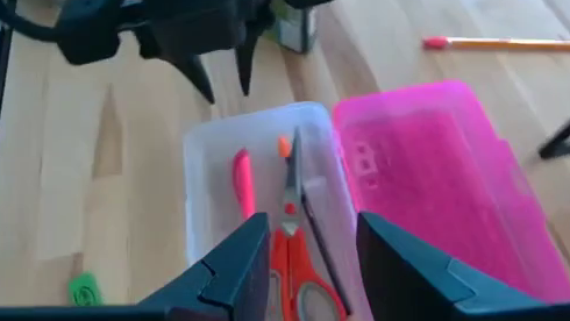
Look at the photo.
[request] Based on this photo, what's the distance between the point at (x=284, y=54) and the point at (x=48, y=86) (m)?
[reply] Straight line: 0.266 m.
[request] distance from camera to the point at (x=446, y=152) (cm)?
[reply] Estimated at 34.9 cm.
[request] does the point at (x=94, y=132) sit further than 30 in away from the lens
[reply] No.
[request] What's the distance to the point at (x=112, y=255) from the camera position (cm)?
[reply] Somewhere near 32.7 cm.
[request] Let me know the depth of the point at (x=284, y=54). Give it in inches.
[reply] It's roughly 16.5 in from the lens.
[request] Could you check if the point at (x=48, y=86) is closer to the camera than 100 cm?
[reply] Yes.
